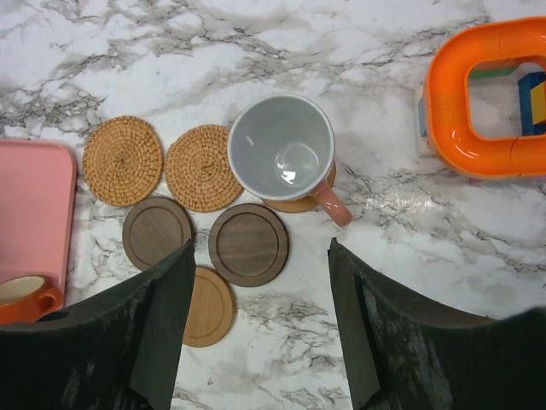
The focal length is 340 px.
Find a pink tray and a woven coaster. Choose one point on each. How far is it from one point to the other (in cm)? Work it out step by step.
Pink tray: pixel (37, 170), depth: about 42.2 cm
Woven coaster: pixel (122, 162), depth: about 39.5 cm
Difference in the image plane: about 12.2 cm
Depth difference = 42.2 - 39.5 = 2.7 cm
Total distance = sqrt(difference in the image plane^2 + depth difference^2) = sqrt(12.2^2 + 2.7^2) = 12.5 cm
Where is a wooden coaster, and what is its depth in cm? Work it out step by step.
Position in the image: (249, 247)
Edges: (249, 204), (249, 286)
Size in the image = 286 - 204 = 82 px
True size: about 8.8 cm
Depth = focal length * true size / size in the image = 340 * 8.8 / 82 = 36.5 cm
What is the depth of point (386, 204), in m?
0.339
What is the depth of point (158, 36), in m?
0.396
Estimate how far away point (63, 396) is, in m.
0.060
